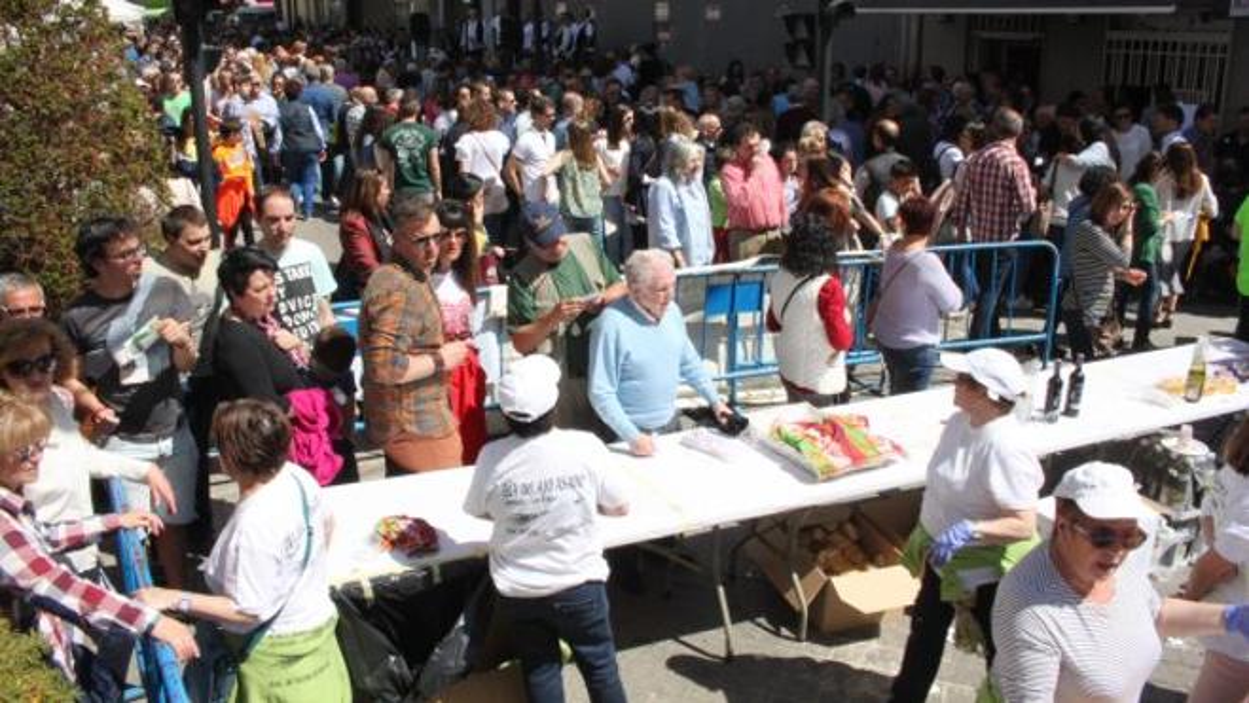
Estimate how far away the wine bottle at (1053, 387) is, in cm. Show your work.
Edges: (1058, 359), (1049, 421)
Real span ≈ 29.9 cm
Span in the image = sqrt((1058 - 1049)^2 + (421 - 359)^2) = 63 px
Focal length ≈ 1130 px
Depth = focal length * real span / span in the image = 1130 * 29.9 / 63 = 536.3 cm
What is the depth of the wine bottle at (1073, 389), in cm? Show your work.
Edges: (1081, 354), (1068, 417)
Real span ≈ 30.9 cm
Span in the image = sqrt((1081 - 1068)^2 + (417 - 354)^2) = 64 px
Depth = focal length * real span / span in the image = 1130 * 30.9 / 64 = 545.6 cm
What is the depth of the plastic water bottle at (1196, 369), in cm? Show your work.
Edges: (1205, 336), (1191, 402)
Real span ≈ 34.0 cm
Span in the image = sqrt((1205 - 1191)^2 + (402 - 336)^2) = 67 px
Depth = focal length * real span / span in the image = 1130 * 34.0 / 67 = 573.4 cm
